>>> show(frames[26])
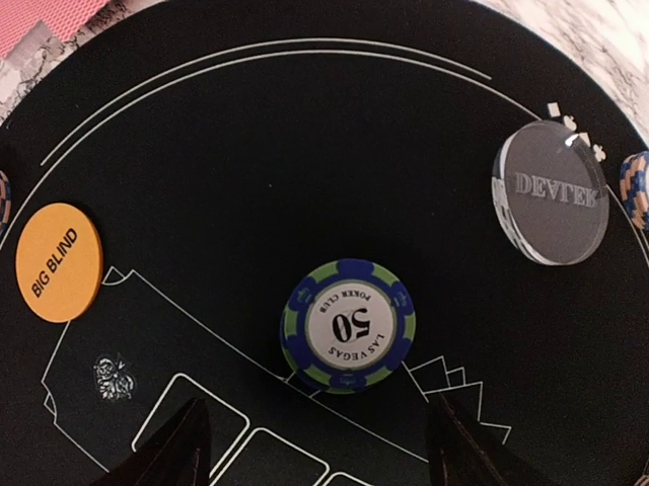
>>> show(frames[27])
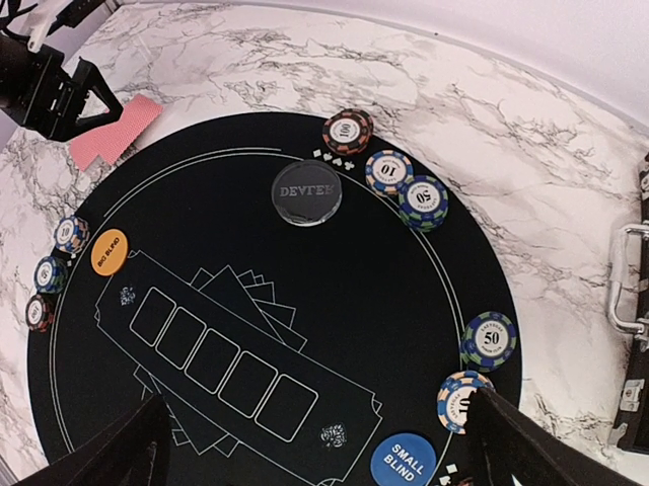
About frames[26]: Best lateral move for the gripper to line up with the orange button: left.
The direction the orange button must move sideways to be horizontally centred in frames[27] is right.
